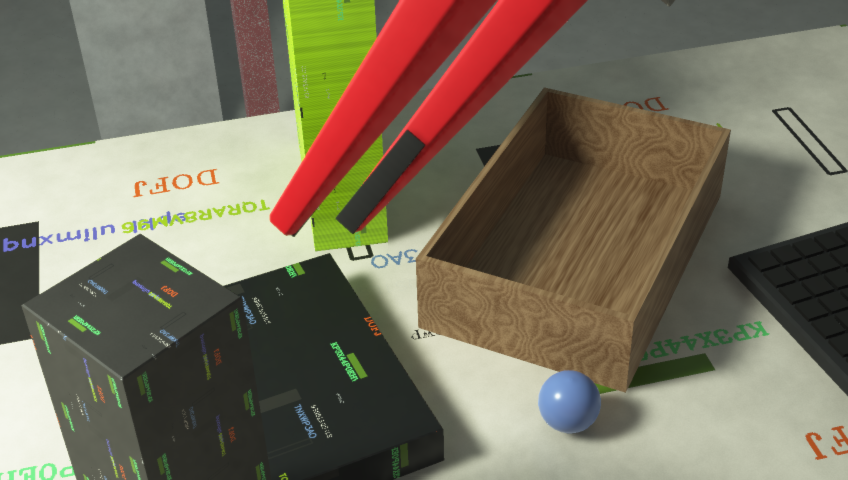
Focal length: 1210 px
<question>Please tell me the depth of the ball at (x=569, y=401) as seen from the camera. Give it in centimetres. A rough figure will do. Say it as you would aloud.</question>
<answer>seventy-five centimetres</answer>
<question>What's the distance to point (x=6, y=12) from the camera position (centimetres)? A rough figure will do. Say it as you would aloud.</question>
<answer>three hundred three centimetres</answer>
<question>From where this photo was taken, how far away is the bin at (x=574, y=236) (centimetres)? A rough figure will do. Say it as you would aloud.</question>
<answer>ninety-three centimetres</answer>
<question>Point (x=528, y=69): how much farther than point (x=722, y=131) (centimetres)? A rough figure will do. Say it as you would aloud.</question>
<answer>one hundred eighty-three centimetres</answer>
